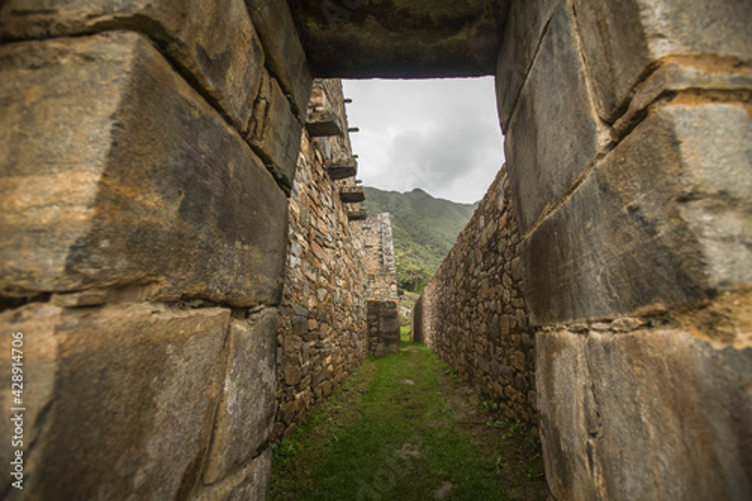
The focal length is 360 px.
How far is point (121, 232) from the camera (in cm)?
95.0
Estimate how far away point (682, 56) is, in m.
0.948
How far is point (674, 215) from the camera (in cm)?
92.7
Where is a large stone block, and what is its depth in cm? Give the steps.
Pixel: (245, 394)
Endpoints: (224, 476), (265, 310)
Span in the image = sqrt((265 - 224)^2 + (476 - 310)^2) = 171 px
Real span: about 60.0 cm
Distance from the camera = focal length * real span / span in the image = 360 * 60.0 / 171 = 126.3 cm
